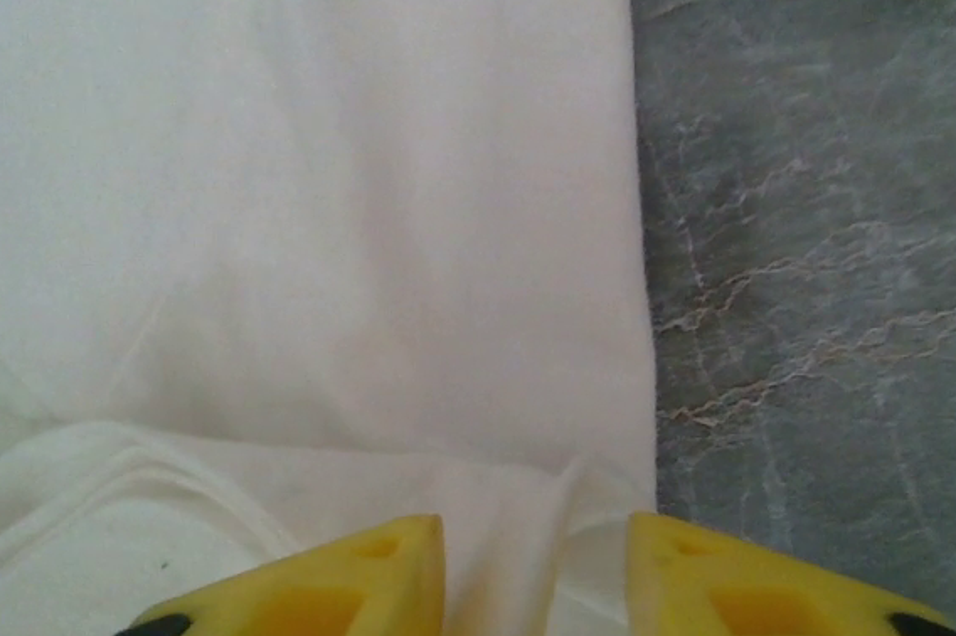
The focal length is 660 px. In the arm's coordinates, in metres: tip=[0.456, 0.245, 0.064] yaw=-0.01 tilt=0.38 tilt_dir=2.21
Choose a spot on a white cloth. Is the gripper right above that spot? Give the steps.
White cloth: pixel (315, 204)
Spot straight below the gripper: (576, 455)
Offset right in the image ≈ -0.054 m
Offset up in the image ≈ 0.046 m
Image right, in the arm's axes = (cos(yaw), sin(yaw)) = (cos(-0.01), sin(-0.01)) = (1.000, -0.010)
Image up, in the arm's axes = (-sin(yaw), cos(yaw)) = (0.010, 1.000)
Move = offset right * image right + offset up * image up = -0.054 * (1.000, -0.010) + 0.046 * (0.010, 1.000) = (-0.054, 0.047) m
Goal = tip + move = (0.456, 0.245) + (-0.054, 0.047) = (0.402, 0.292) m
Distance to move = sqrt((-0.054)^2 + 0.047^2) = 0.072 m
Lined up (within 0.02 m)? 0.072 >= 0.02, so no
